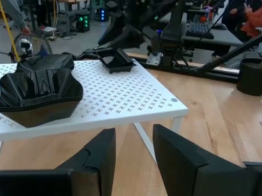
(1) Report fingertip-to-wavy plate near column 38, row 89 range. Give it in inches. Digits only.
Solution: 6.8
